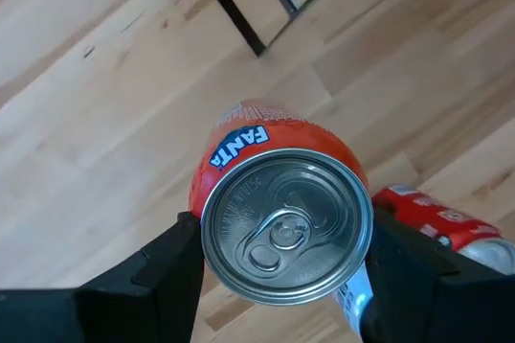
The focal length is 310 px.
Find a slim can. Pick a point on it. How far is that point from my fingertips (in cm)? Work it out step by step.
Where the fingertips would meet: pixel (278, 227), depth ≈ 11.0 cm
Slim can: pixel (279, 199), depth ≈ 9.3 cm
Forward = object depth - fingertip depth = 9.3 - 11.0 = -1.7 cm
Right of the fingertips ≈ -0.1 cm
Down from the fingertips ≈ -1.1 cm
Total distance = √(forward² + right² + down²) = √((-1.7)² + (-0.1)² + (-1.1)²) = 2.0 cm
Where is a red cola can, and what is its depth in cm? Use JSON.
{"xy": [473, 238], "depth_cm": 21.3}
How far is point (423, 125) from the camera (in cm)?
31.4
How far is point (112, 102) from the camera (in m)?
0.285
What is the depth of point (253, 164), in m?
0.090
